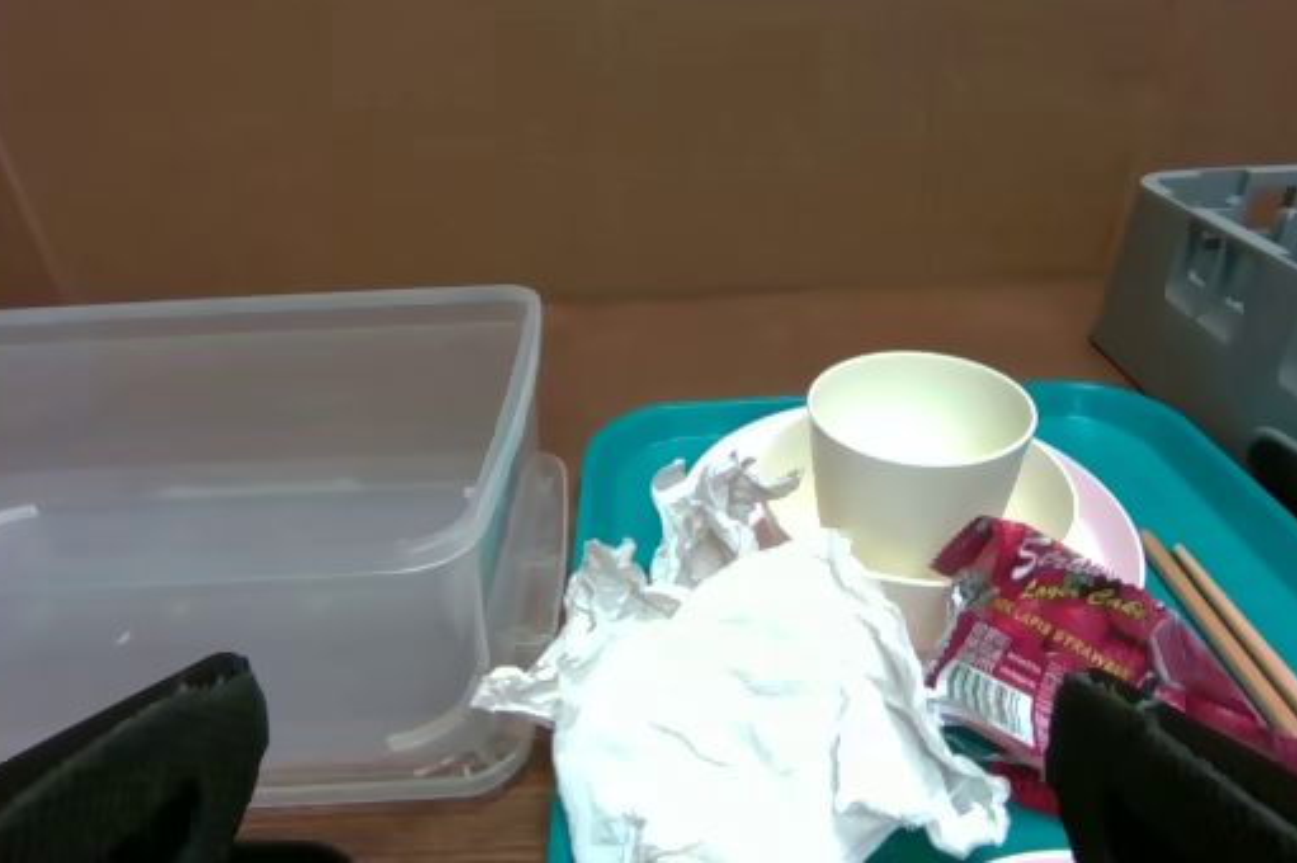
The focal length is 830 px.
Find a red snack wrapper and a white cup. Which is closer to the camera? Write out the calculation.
Red snack wrapper: pixel (1049, 620), depth ~ 25.8 cm
White cup: pixel (925, 417), depth ~ 30.4 cm
Comparison: 25.8 < 30.4
Closer to the camera: red snack wrapper
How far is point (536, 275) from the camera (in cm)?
61.6
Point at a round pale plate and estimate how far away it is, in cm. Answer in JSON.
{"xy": [1100, 536], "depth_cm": 33.4}
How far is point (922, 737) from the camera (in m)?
0.244
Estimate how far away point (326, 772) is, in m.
0.273
